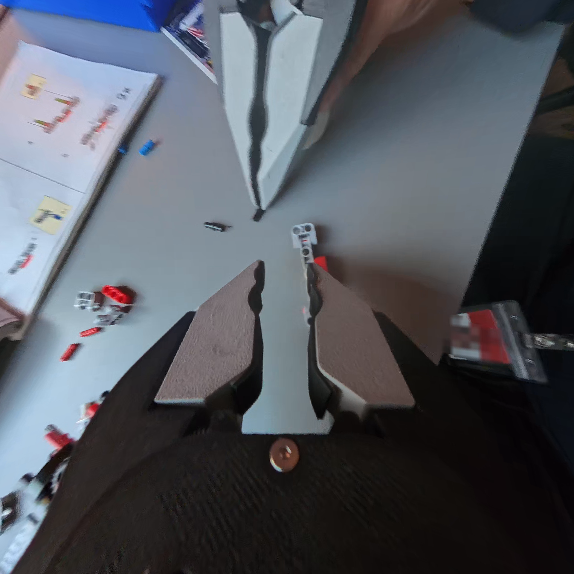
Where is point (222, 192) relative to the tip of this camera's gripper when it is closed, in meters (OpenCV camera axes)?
(-0.053, -0.063, 0.046)

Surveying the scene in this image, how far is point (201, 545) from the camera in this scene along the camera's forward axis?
3.9 cm

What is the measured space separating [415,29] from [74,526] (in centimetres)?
32.3

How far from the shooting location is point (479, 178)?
163mm

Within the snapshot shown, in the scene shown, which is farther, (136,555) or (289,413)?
(289,413)

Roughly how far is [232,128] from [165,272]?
0.12 m

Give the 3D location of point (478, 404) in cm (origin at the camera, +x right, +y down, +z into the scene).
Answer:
(19.5, 11.9, 24.4)

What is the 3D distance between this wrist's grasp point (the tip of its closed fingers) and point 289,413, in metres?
0.10

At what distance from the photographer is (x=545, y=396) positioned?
21.6cm

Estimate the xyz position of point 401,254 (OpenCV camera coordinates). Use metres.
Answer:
(0.078, -0.022, 0.164)

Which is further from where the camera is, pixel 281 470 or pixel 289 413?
pixel 289 413

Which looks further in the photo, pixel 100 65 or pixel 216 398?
pixel 100 65

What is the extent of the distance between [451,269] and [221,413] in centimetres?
16.2

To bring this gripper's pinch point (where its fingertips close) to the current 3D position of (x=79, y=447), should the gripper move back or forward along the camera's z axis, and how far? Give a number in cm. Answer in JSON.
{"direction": "back", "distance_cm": 9.8}

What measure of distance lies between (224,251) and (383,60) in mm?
199

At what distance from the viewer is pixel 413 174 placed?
0.565 feet

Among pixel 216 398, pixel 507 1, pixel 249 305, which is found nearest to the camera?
pixel 216 398

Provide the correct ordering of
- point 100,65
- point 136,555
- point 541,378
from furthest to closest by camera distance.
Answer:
1. point 100,65
2. point 541,378
3. point 136,555

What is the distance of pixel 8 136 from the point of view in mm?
253

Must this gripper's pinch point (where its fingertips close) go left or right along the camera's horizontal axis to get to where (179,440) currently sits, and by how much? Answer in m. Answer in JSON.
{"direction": "left", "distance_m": 0.024}

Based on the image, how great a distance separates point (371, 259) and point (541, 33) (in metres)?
0.20

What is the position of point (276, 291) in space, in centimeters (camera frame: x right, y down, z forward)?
(-0.7, 0.3, 17.5)

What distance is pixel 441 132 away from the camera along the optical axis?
17.4cm

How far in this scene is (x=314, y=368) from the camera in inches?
2.87

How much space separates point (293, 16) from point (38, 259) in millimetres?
266

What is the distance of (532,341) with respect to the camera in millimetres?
142

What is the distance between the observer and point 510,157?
162mm
